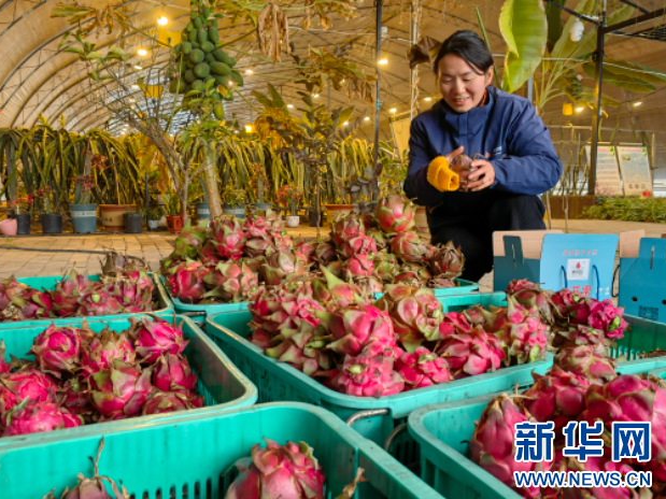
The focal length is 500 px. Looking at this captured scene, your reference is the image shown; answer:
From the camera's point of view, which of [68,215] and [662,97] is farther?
[662,97]

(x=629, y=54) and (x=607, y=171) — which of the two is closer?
(x=607, y=171)

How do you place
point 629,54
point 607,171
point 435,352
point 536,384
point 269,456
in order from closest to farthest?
point 269,456 → point 536,384 → point 435,352 → point 607,171 → point 629,54

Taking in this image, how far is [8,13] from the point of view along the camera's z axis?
9.19 m

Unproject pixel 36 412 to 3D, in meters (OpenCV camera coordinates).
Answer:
(-0.38, 0.21, 0.64)

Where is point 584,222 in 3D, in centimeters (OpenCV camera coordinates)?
(357, -39, 709)

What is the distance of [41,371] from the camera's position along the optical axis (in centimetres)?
80

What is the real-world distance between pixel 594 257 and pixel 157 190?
5963mm

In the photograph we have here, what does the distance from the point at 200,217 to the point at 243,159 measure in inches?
41.6

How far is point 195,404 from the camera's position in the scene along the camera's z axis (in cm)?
76

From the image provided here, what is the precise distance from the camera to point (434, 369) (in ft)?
2.52

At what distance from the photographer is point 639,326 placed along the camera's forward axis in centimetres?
117

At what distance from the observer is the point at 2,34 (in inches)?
355

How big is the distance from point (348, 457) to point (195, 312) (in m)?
0.68

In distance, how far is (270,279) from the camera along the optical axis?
1.21m

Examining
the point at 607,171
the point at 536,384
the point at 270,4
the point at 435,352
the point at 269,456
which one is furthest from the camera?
the point at 607,171

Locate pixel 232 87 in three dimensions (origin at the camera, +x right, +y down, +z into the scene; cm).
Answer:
(-71, -115, 357)

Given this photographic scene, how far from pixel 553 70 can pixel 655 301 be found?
3.61 metres

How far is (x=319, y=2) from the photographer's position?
3.24 metres

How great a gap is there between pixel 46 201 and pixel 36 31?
219 inches

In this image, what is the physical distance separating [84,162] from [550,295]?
247 inches

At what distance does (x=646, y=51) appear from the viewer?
34.4 feet

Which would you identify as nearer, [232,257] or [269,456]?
[269,456]
